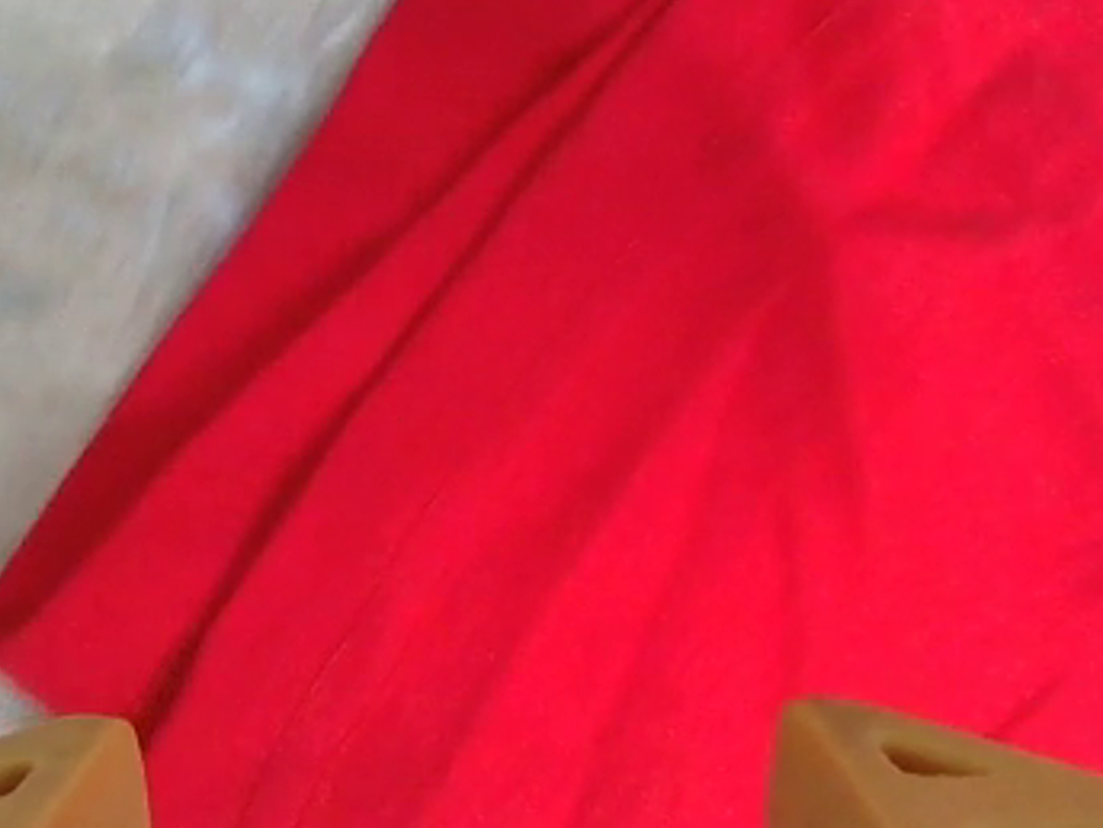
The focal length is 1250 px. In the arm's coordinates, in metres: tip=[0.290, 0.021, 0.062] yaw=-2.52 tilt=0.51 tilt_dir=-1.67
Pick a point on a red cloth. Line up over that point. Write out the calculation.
Red cloth: pixel (873, 248)
Going straight down, the gripper lands at: (299, 590)
Offset right in the image ~ 0.073 m
Offset up in the image ~ 0.037 m
Image right, in the arm's axes = (cos(yaw), sin(yaw)) = (cos(-2.52), sin(-2.52)) = (-0.813, -0.582)
Image up, in the arm's axes = (-sin(yaw), cos(yaw)) = (0.582, -0.813)
Move = offset right * image right + offset up * image up = 0.073 * (-0.813, -0.582) + 0.037 * (0.582, -0.813) = (-0.038, -0.073) m
Goal = tip + move = (0.290, 0.021) + (-0.038, -0.073) = (0.252, -0.052) m
Length of the move = sqrt((-0.038)**2 + (-0.073)**2) = 0.082 m
Already lined up (within 0.02 m)? 0.082 >= 0.02, so no
